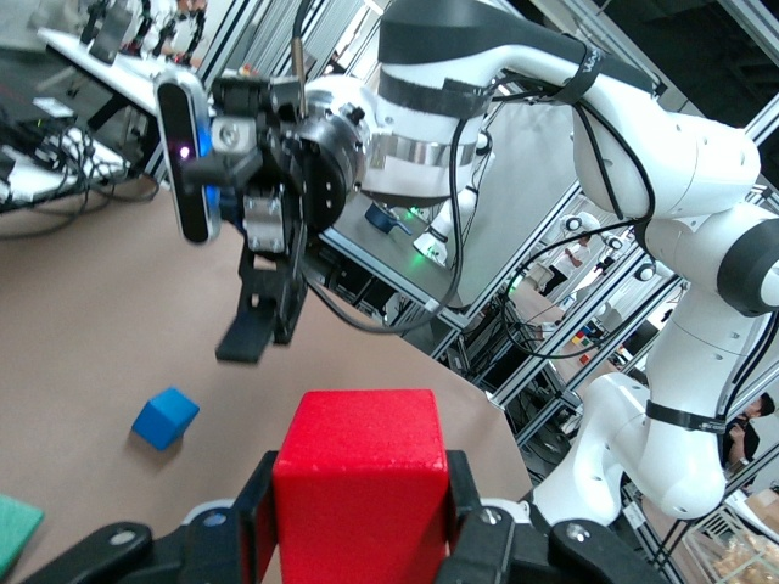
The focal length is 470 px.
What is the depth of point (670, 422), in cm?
62.5
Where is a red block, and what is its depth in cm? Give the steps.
Position in the image: (360, 473)
Edge pixels: (274, 486), (447, 486)
Size in the image = 447 - 274 = 173 px
Actual size ≈ 4.8 cm
Depth = focal length · actual size / size in the image = 470 · 4.8 / 173 = 13.0 cm
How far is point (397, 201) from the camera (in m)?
0.424
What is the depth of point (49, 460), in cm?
46.5
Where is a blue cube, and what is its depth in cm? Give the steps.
Position in the image: (166, 416)
Edge pixels: (146, 403), (183, 431)
Size in the image = √((183 - 146)² + (431 - 403)²) = 46 px
Actual size ≈ 5.2 cm
Depth = focal length · actual size / size in the image = 470 · 5.2 / 46 = 53.1 cm
